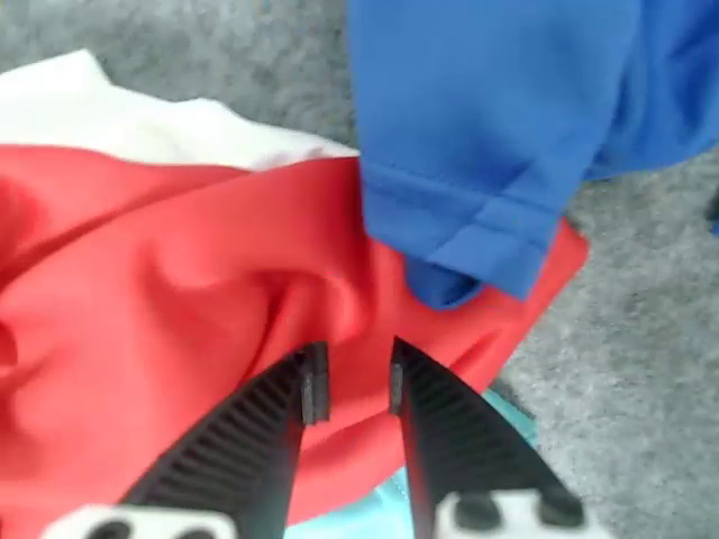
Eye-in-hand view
The estimated distance from the surface at x=41, y=81 to the surface at x=706, y=54 is 7.1 inches.
From the camera's viewpoint, the farther of the surface at x=23, y=311 and the surface at x=157, y=124 is the surface at x=157, y=124.
The surface at x=475, y=229 lies at roughly 5.1 inches from the camera.
From where the picture was taken, the surface at x=706, y=54 is about 5.3 inches away.
Looking through the camera, the surface at x=130, y=203 is about 4.2 inches away.
By my estimate, the surface at x=41, y=192 is 4.3 inches from the camera.
From the lens, the surface at x=41, y=81 is about 5.5 inches away.
